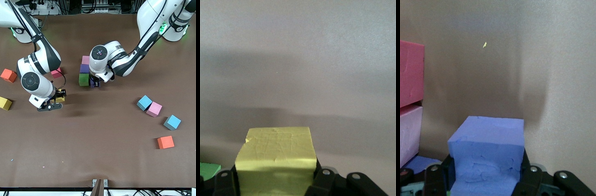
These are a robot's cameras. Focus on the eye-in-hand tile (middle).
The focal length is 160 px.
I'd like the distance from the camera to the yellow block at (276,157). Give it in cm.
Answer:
The camera is 11.4 centimeters from the yellow block at (276,157).
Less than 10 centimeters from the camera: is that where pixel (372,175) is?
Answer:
no
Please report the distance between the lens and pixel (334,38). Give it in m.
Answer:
Estimated at 0.214 meters.
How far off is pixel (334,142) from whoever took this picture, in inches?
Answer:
The depth is 10.2 inches.
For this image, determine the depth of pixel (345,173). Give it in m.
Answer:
Its depth is about 0.277 meters.
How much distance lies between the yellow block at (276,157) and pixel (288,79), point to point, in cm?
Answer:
It's about 13.6 centimeters.
